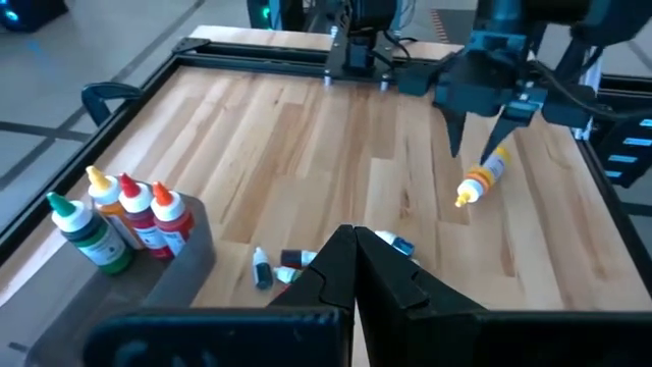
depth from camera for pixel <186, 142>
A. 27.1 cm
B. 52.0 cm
B. 52.0 cm

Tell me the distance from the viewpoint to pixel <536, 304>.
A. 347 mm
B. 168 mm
A. 347 mm

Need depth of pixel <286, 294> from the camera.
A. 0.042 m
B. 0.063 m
B. 0.063 m

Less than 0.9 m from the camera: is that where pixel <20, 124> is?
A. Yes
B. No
B. No

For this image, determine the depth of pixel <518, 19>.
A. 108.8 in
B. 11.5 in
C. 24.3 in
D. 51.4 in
B. 11.5 in

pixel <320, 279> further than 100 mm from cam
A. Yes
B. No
B. No

